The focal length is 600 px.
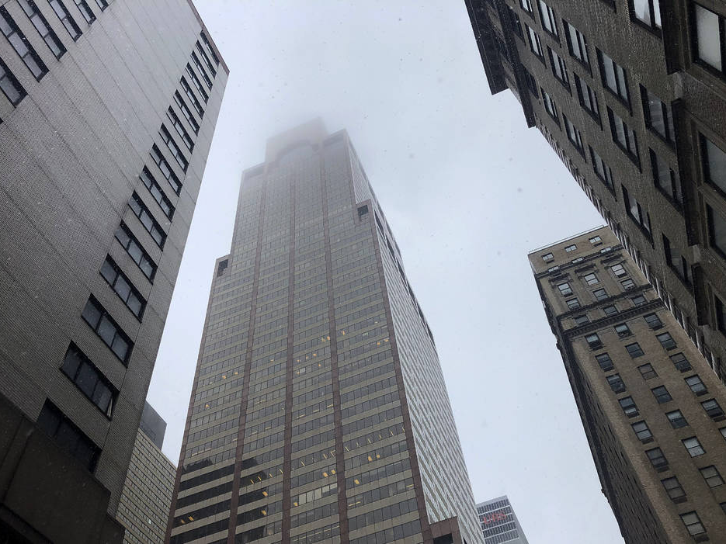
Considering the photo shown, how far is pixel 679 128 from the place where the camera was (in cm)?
2028

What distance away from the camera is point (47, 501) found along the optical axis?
62.1 feet

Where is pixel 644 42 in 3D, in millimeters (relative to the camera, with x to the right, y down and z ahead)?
(9956, -8139, 20939)

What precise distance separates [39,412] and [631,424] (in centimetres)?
5079

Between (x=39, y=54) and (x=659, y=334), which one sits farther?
(x=659, y=334)

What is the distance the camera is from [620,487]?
7142 cm

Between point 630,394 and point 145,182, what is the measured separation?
157 feet

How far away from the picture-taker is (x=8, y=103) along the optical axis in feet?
83.9

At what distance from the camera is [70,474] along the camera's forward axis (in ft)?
66.1

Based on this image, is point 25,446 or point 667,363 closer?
point 25,446

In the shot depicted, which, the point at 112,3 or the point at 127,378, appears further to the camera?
the point at 112,3

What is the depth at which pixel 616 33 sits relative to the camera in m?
23.1

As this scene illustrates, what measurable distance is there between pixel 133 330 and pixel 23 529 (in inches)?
488

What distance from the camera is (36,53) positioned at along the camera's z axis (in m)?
28.8

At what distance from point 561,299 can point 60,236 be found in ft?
202

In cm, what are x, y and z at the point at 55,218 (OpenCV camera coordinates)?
(-1298, -226, 2562)

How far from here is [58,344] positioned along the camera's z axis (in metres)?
23.4

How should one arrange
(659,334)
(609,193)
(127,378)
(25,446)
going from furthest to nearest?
(659,334), (609,193), (127,378), (25,446)

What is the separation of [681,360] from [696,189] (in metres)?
43.3

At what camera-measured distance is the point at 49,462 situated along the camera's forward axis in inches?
765

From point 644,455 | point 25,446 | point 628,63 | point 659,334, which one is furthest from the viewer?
point 659,334

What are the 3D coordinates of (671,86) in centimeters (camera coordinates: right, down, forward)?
(1039, -626, 1991)

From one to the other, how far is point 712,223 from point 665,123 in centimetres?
405
